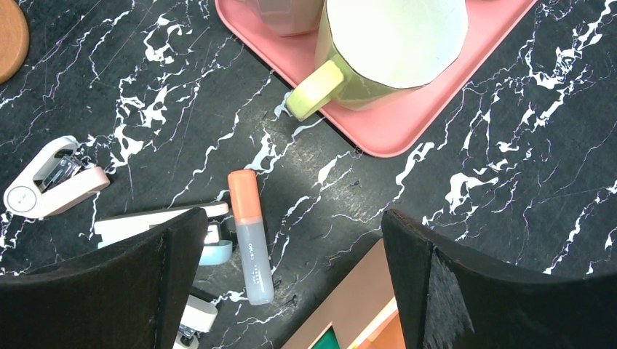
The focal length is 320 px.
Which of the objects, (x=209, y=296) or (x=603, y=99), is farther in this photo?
(x=603, y=99)

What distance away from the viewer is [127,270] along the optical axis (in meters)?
0.08

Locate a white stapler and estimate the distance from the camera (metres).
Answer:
[50,186], 0.248 metres

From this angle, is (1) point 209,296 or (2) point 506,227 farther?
(2) point 506,227

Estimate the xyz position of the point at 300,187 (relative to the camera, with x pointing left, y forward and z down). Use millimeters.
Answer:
(8, 288, 9)

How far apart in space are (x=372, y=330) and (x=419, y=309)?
123 mm

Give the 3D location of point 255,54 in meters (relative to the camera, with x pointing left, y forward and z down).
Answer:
(0.048, 0.281, -0.110)

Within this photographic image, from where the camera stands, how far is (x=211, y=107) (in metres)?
0.28

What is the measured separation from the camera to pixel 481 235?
0.30 metres

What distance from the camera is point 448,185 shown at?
301mm

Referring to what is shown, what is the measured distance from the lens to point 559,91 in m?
0.31

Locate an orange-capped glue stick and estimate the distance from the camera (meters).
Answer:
[249,233], 0.269 meters

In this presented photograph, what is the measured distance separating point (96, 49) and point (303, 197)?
0.723ft

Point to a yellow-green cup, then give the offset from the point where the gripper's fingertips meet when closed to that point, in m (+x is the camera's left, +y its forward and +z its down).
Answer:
[386,43], offset (-0.051, 0.025, -0.092)

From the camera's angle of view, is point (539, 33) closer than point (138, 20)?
No

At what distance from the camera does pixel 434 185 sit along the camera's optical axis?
0.30 m

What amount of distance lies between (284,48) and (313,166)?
0.355 feet

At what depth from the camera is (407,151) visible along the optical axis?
29.6 centimetres

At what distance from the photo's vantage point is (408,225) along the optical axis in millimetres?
116

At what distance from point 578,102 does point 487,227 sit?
157 mm
